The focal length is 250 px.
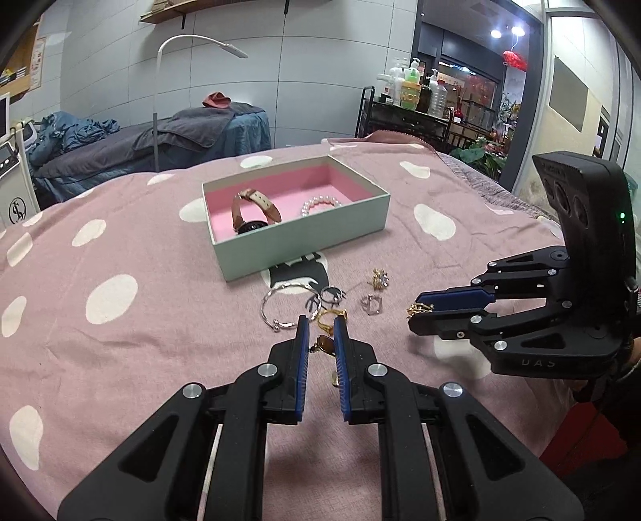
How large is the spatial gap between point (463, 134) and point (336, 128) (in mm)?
3828

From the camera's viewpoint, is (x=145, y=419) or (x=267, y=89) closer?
(x=145, y=419)

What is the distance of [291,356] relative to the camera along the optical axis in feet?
0.295

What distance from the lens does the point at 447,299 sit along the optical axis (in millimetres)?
160

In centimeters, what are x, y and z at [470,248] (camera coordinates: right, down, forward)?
(19.1, -1.3, 27.2)

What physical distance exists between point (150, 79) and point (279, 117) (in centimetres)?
103.9

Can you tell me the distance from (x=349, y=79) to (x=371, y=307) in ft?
4.585

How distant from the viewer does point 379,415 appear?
6.5 cm

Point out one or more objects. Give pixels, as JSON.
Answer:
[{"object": "pearl bracelet", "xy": [320, 200]}, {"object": "brown stone", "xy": [324, 343]}, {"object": "brown-strap watch", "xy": [257, 211]}]

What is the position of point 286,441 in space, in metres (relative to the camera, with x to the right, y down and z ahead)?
(-0.019, 0.104, 0.112)

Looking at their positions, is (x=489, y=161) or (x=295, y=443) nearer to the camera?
(x=295, y=443)

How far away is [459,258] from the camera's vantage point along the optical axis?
0.257 meters

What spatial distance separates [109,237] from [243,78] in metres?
1.363

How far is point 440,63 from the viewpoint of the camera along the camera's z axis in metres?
3.154

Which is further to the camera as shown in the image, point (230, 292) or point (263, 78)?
point (263, 78)

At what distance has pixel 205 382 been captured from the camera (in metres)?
0.144

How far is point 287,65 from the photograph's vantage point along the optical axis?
1.078 meters

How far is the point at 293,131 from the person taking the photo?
4.404ft
